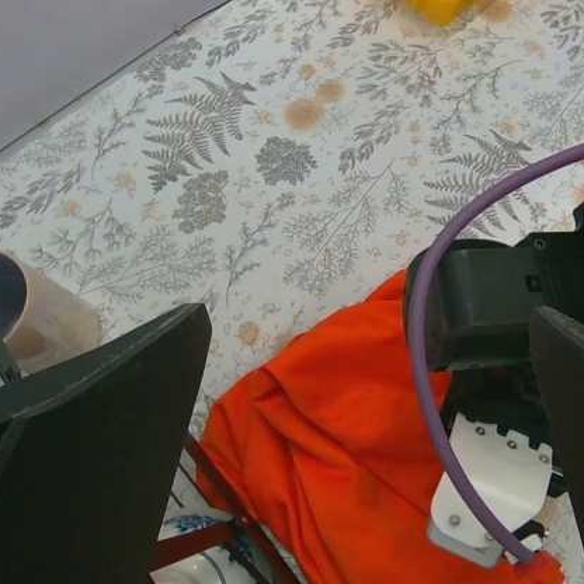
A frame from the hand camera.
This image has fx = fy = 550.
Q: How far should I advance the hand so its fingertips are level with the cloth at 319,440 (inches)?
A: Approx. 2.8 in.
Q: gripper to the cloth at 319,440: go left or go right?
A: Confirmed: left.
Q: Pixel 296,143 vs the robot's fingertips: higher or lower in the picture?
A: Pixel 296,143 is higher in the picture.
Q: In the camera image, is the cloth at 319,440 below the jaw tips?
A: Yes.
